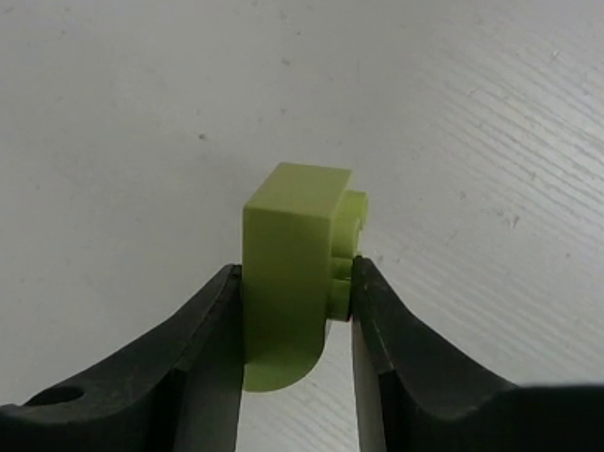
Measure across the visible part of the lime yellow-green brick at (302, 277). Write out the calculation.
True size ≈ 5.0 cm
Endpoints: (300, 377), (306, 166)
Size in the image = √((306 - 300)² + (377 - 166)²) = 211 px
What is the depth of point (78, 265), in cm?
27.9
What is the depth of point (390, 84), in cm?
25.8
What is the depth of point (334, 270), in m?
0.135
